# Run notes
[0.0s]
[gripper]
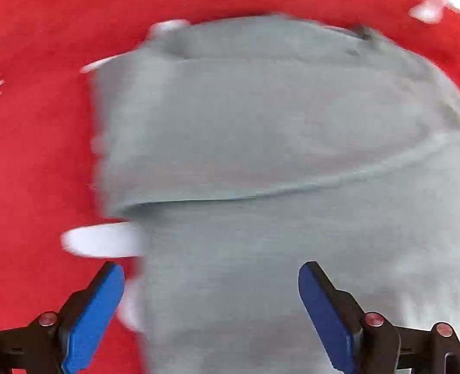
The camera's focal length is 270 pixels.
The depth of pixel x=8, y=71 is 22.4 centimetres.
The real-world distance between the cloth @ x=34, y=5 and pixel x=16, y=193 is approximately 18.9 centimetres.
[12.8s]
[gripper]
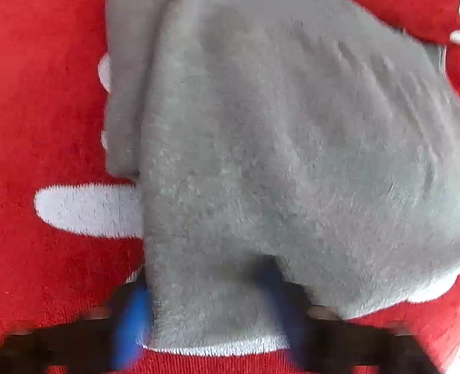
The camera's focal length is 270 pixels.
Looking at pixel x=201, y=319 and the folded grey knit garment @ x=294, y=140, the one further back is the folded grey knit garment @ x=294, y=140.
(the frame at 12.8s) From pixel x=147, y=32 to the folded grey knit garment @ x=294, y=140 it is 10.0 centimetres.
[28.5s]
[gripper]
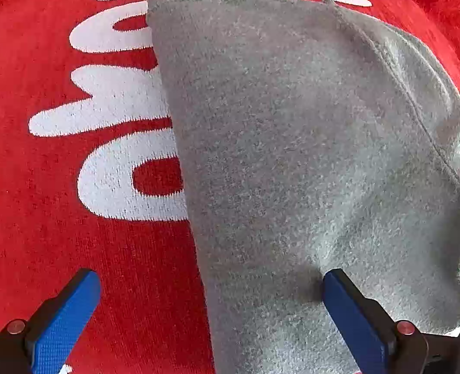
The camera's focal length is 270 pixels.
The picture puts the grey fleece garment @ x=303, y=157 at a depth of 12.2 centimetres.
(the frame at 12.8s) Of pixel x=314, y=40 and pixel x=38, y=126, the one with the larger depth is pixel x=314, y=40.
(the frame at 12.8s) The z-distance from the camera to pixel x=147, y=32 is 12.6 centimetres.
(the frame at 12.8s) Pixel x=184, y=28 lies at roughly 12.4 centimetres from the camera.
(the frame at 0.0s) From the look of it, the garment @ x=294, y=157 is 20.5 centimetres from the camera.
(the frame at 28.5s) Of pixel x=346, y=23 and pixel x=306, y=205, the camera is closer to pixel x=306, y=205.
